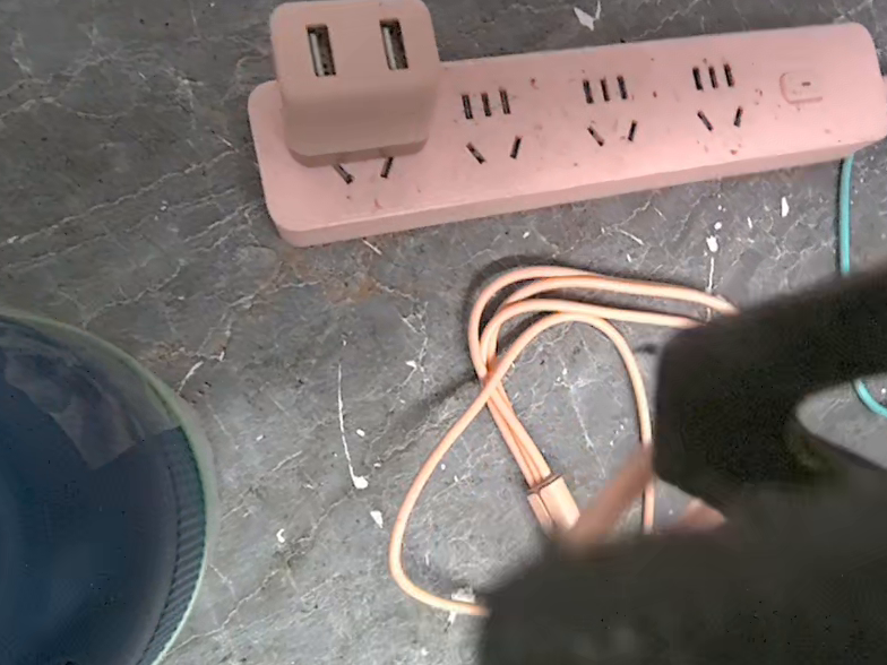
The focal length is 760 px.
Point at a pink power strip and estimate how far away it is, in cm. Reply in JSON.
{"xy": [556, 127], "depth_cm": 25.1}
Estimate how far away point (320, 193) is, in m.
0.228
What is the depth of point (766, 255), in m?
0.301
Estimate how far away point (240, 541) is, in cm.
23.8
